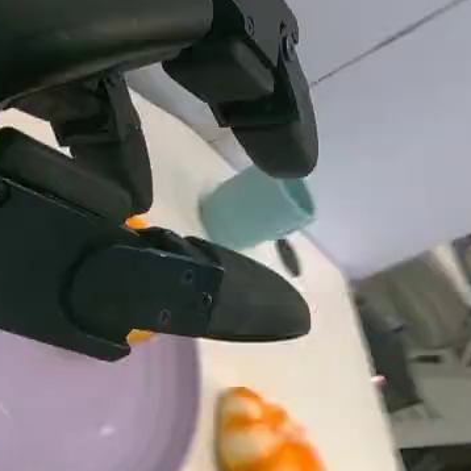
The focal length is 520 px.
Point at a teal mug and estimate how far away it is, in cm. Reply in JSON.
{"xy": [255, 208], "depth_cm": 54.7}
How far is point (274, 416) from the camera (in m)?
0.41
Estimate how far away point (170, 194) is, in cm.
53.4
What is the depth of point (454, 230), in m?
0.80
